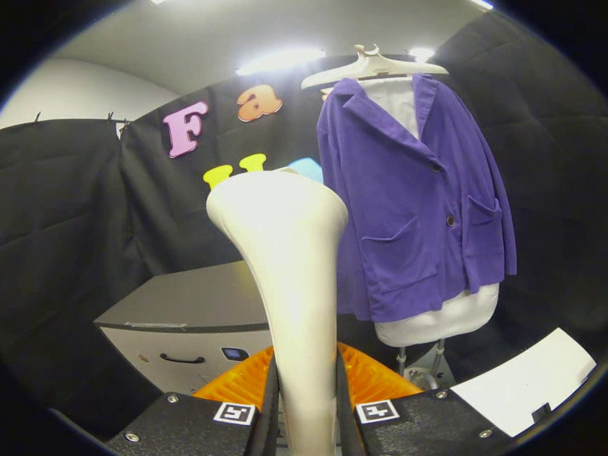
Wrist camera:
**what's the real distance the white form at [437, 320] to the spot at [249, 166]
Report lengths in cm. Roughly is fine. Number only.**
97

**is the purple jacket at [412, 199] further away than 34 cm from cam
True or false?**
true

